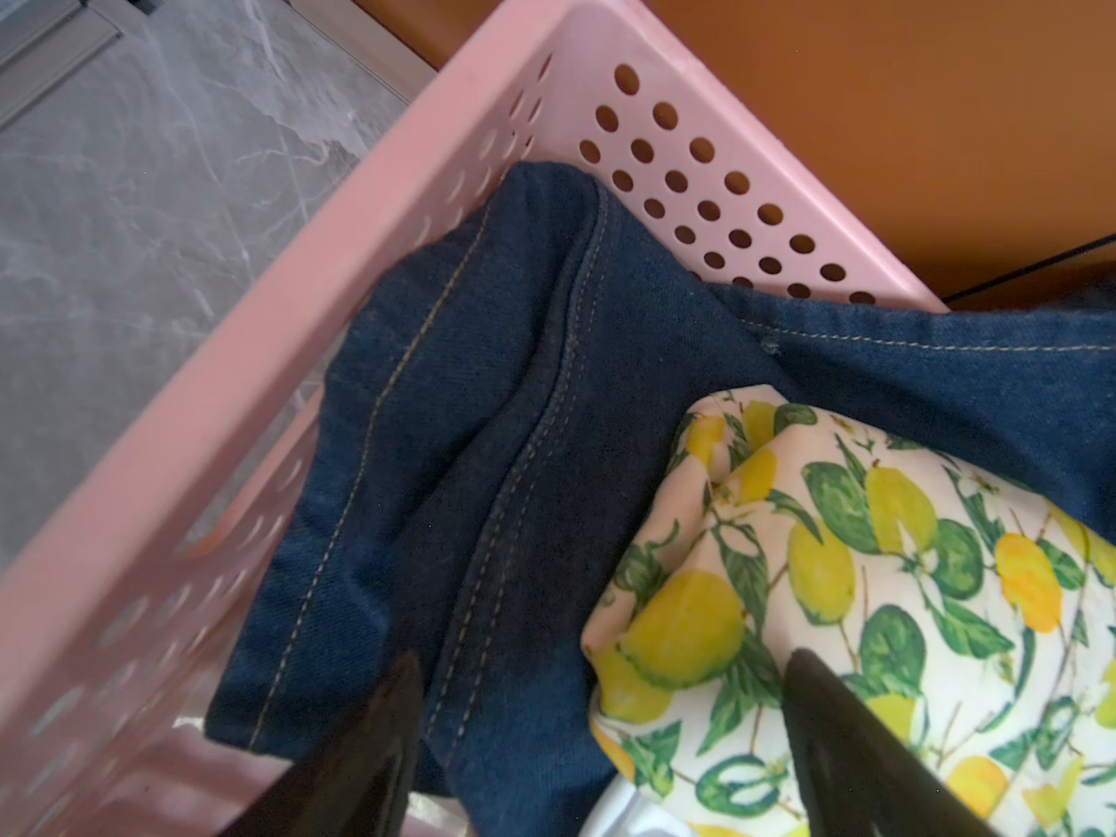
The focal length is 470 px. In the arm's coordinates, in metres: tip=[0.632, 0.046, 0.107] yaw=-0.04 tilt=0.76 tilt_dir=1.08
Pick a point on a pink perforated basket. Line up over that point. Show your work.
Pink perforated basket: at (91, 652)
Where the gripper would land: (587, 668)
Gap right in the picture ~ -0.085 m
Gap up in the picture ~ 0.010 m
Picture right, in the arm's axes = (cos(yaw), sin(yaw)) = (cos(-0.04), sin(-0.04)) = (0.999, -0.040)
Picture up, in the arm's axes = (-sin(yaw), cos(yaw)) = (0.040, 0.999)
Move = gap right * picture right + gap up * picture up = -0.085 * (0.999, -0.040) + 0.010 * (0.040, 0.999) = (-0.085, 0.013) m
New position = tip + move = (0.632, 0.046) + (-0.085, 0.013) = (0.547, 0.059) m
Distance to move = sqrt((-0.085)**2 + 0.013**2) = 0.086 m
Lined up before the move (within 0.02 m)? 0.086 >= 0.02, so no
